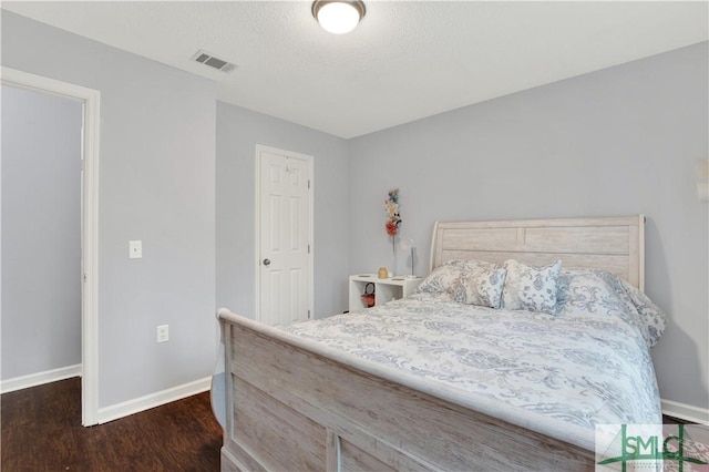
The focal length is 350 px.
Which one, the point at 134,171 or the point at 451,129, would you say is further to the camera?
the point at 451,129

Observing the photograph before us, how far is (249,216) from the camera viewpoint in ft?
11.6

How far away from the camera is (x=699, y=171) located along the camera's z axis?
6.84ft

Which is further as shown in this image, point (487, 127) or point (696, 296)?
point (487, 127)

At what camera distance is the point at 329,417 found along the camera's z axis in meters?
1.19

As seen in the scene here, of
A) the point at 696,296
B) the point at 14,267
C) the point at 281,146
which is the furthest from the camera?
the point at 281,146

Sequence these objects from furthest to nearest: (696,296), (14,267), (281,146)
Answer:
(281,146), (14,267), (696,296)

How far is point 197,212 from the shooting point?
8.86 feet

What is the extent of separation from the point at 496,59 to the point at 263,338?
240 centimetres

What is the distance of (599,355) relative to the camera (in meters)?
1.46

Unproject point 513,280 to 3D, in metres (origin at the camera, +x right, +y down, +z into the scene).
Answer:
(1.08, 0.30, 2.36)

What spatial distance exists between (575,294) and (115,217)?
3046 millimetres

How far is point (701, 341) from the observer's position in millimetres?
2254

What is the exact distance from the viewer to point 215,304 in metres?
3.05

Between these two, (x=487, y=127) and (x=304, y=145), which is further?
(x=304, y=145)

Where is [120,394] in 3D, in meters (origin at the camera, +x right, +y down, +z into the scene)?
(-1.55, 1.05, 2.30)

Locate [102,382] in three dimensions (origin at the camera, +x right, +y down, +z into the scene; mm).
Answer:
(-1616, 941, 2227)

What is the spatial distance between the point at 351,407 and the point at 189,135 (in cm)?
238

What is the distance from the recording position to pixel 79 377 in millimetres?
2951

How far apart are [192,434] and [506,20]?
10.1ft

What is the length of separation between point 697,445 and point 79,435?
3.35 m

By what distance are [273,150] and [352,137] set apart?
1169mm

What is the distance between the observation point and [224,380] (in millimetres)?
1753
